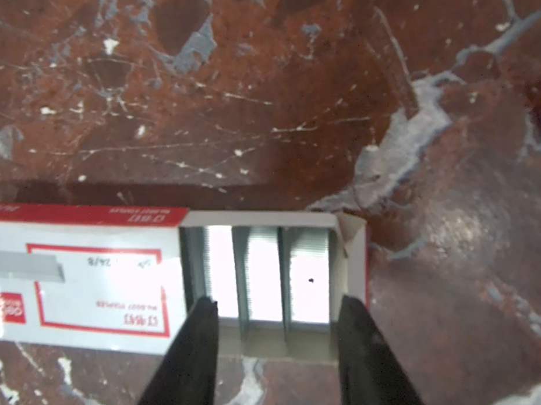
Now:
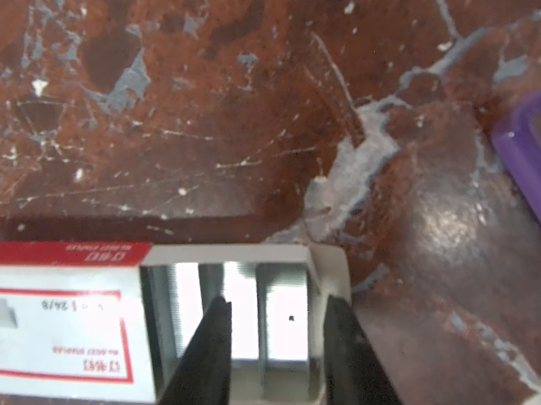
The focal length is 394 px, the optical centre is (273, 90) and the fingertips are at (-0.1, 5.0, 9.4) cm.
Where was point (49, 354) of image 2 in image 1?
[92, 308]
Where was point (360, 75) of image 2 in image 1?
[418, 50]
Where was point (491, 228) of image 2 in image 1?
[534, 204]
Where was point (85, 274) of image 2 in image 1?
[129, 233]
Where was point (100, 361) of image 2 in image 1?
[139, 316]
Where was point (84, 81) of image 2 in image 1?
[153, 42]
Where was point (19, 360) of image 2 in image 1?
[65, 313]
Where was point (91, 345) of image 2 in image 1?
[131, 301]
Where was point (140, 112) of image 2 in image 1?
[204, 74]
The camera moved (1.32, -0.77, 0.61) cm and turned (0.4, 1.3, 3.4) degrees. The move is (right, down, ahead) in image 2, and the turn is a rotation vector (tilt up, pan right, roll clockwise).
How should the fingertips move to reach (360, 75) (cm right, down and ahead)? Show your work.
In image 1: (418, 50)
Lens distortion: small
Without the rotation = (418, 50) rotated by (-0.4, -1.3, -3.4) degrees = (405, 45)
Disparity in x = 405 - 360 = 45 px
Pixels from centre = 405 - 273 = 132 px
Depth = (focal length * move right - pixels from centre * move ahead) / disparity = (394 * 1.32 - 132 * 0.61) / 45 = (520.08 - 80.52) / 45 = 439.56 / 45 = 9.8 cm
Right of the camera = (x - centre x) * depth / focal length = (360 - 273) * 9.8 / 394 = 2.2 cm
Down from the camera = (y - centre y) * depth / focal length = (75 - 90) * 9.8 / 394 = -0.4 cm
From the fingertips = (right, down, depth) - fingertips = (2.2, -0.4, 9.8) - (-0.1, 5.0, 9.4) = (2.3, -5.4, 0.4) cm
Between the fingers? no
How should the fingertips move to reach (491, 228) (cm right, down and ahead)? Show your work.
In image 1: (534, 204)
Lens distortion: small
Without the rotation = (534, 204) rotated by (-0.4, -1.3, -3.4) degrees = (528, 190)
Disparity in y = 190 - 228 = -38 px
Pixels from centre = 190 - 90 = 100 px
Depth = (focal length * move down - pixels from centre * move ahead) / disparity = (394 * (-0.77) - 100 * 0.61) / (-38) = (-303.38 - 61) / (-38) = -364.38 / (-38) = 9.6 cm
Right of the camera ≈ 5.3 cm
Down from the camera ≈ 3.1 cm
From the fingertips = (right, down, depth) - fingertips = (5.3, 3.1, 9.6) - (-0.1, 5.0, 9.4) = (5.4, -1.9, 0.2) cm
Between the fingers? no
